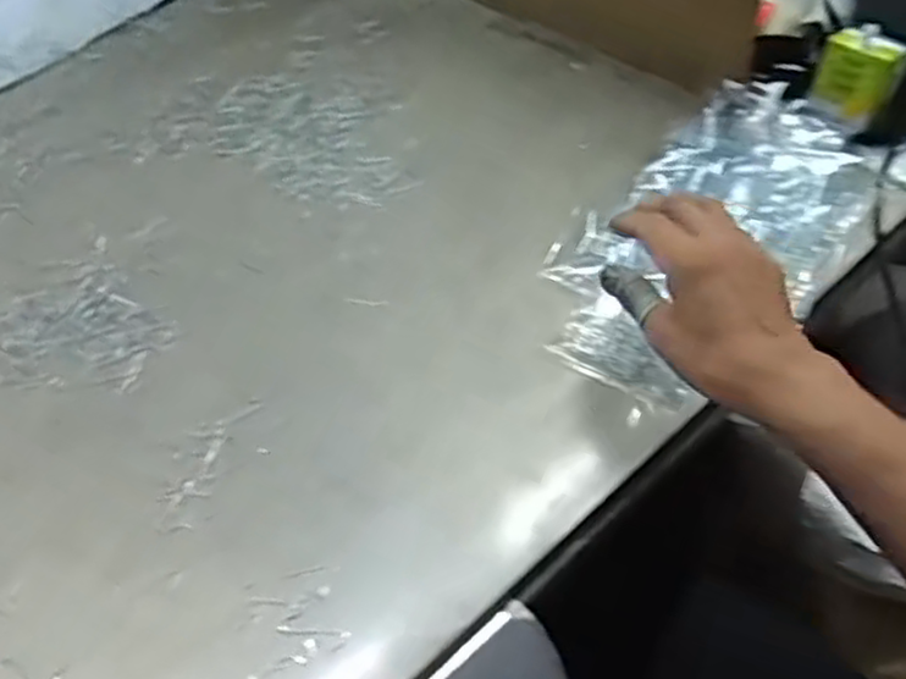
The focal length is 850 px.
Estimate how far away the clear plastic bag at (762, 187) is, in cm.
62.2
